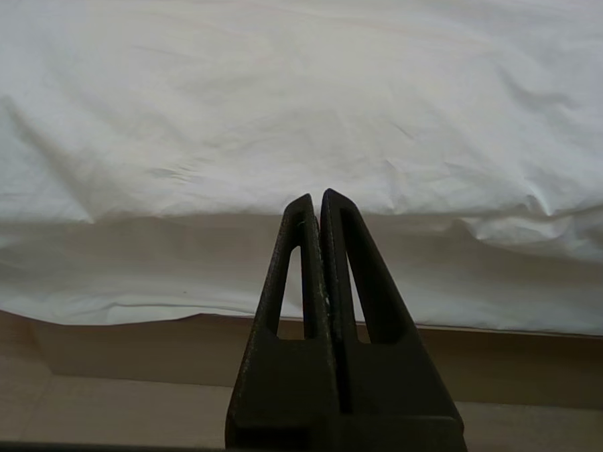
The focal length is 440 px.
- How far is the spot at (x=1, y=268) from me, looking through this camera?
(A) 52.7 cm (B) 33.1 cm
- A
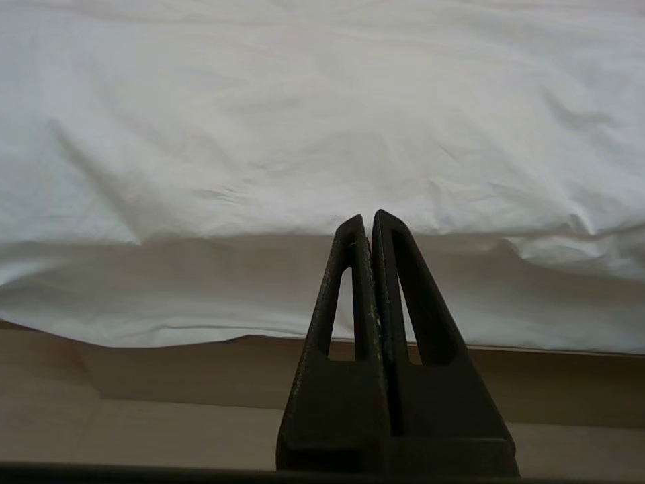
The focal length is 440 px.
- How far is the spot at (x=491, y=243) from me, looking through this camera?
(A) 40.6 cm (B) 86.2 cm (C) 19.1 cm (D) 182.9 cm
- A
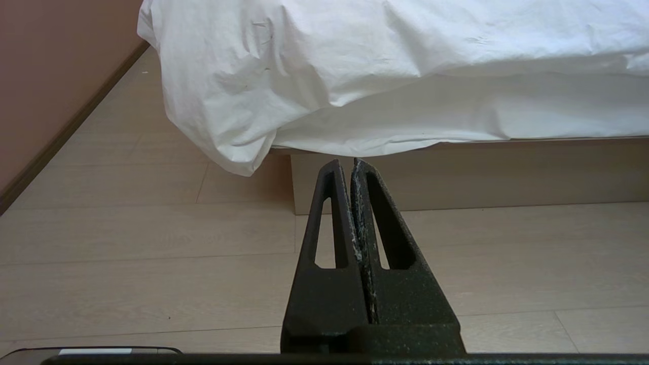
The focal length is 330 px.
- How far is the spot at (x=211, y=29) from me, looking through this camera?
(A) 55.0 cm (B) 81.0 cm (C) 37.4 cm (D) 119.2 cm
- A
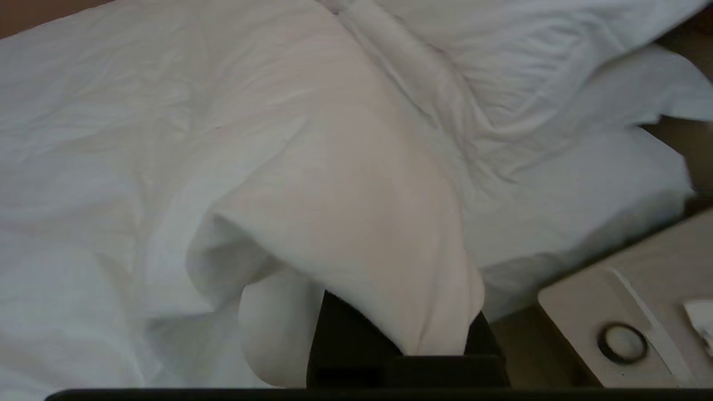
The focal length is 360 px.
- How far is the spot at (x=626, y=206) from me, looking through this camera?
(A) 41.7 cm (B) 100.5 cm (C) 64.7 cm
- C
